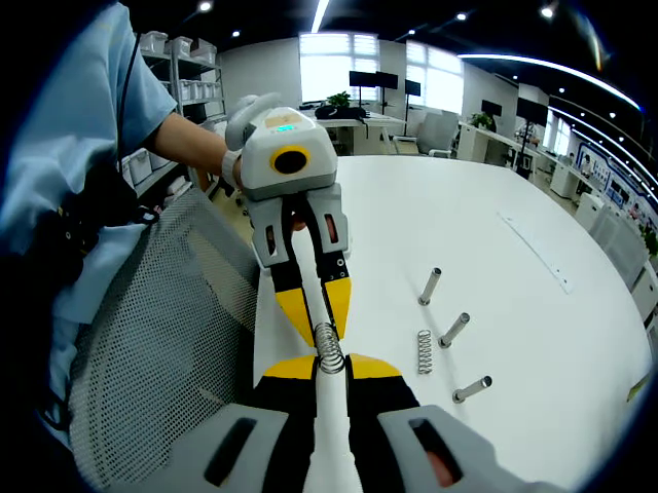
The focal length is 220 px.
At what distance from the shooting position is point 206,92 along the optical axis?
6.081 feet

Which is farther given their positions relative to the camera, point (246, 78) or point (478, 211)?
point (246, 78)

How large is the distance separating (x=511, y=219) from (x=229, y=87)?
4.863 m

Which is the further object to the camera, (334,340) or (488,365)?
(488,365)

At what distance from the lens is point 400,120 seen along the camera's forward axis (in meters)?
1.942

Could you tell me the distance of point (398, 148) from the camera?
2.026m

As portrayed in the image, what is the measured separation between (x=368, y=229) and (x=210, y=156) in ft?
0.967

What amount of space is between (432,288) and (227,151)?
0.986 feet

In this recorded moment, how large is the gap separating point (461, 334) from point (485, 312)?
0.202 feet

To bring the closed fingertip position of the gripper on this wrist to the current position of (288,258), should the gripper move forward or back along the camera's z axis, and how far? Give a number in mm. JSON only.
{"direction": "forward", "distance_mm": 44}

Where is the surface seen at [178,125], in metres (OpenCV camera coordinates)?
(-0.217, -0.182, 0.207)

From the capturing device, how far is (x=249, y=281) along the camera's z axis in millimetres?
350

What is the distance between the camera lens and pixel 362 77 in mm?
3072

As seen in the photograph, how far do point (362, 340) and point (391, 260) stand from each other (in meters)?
0.148

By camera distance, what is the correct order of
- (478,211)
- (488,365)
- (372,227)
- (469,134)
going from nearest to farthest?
(488,365), (372,227), (478,211), (469,134)

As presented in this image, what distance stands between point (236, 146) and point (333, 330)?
6.47 inches

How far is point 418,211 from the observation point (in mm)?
452

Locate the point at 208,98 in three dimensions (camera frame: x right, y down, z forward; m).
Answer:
(-1.610, -2.025, 1.911)

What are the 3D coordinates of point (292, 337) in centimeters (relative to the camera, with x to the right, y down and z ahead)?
(-4.9, 9.9, 24.5)

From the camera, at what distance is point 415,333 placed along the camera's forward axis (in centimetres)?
24.2

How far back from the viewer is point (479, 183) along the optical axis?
61.1cm

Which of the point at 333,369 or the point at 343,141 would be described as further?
the point at 343,141

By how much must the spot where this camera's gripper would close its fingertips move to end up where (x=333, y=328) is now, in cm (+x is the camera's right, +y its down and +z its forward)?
(-0.4, -0.4, 3.9)

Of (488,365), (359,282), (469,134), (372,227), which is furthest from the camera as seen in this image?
(469,134)

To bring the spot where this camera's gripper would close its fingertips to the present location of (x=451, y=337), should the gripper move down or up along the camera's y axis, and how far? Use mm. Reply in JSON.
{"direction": "down", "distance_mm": 32}

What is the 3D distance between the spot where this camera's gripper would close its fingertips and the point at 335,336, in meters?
0.033

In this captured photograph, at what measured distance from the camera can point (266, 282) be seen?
31.0 centimetres
